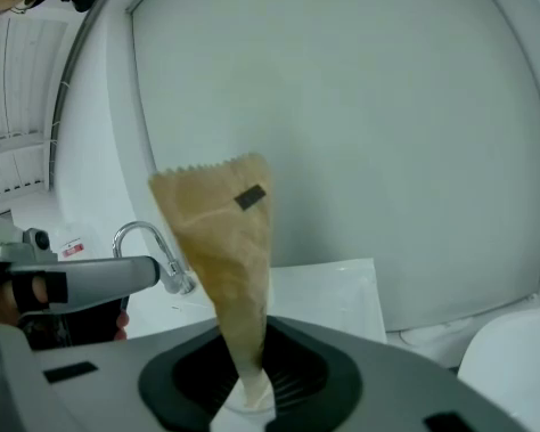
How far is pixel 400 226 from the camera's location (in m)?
0.395

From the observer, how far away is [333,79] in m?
0.375

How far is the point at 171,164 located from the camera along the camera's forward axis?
0.646 m

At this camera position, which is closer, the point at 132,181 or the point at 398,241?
the point at 398,241

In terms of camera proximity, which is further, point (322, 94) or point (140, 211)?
point (140, 211)

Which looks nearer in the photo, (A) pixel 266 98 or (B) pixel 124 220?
(A) pixel 266 98

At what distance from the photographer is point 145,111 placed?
0.644m

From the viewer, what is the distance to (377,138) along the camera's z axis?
14.71 inches

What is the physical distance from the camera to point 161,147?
0.648m

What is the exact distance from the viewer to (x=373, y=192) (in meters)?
0.406

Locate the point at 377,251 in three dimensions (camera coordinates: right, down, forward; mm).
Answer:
(301, 93, 431)

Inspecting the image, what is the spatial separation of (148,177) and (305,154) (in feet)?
2.130

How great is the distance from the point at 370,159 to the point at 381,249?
0.241 m

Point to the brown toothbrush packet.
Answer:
(222,251)

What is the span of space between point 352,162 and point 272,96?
285mm

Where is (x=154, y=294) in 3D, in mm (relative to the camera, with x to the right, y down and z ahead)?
(-403, 267, 491)

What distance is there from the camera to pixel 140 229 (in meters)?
0.599

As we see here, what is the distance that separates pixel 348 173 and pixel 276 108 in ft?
0.867
